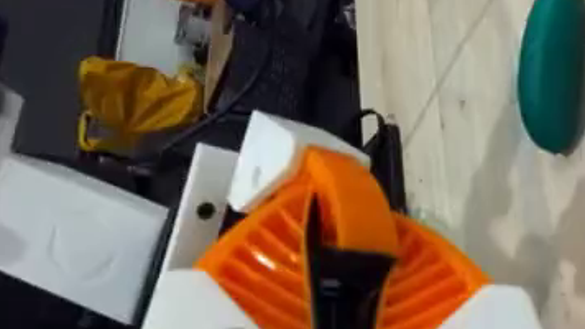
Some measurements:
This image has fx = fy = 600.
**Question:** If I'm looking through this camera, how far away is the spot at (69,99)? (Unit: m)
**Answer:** 1.8

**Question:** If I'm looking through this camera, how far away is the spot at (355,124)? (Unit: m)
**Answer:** 0.6

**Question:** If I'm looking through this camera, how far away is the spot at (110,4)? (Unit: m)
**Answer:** 1.8

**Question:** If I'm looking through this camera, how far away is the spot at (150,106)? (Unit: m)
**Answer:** 1.7

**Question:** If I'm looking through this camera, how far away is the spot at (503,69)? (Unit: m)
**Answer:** 0.4

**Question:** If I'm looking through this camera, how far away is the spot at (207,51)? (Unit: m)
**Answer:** 1.8

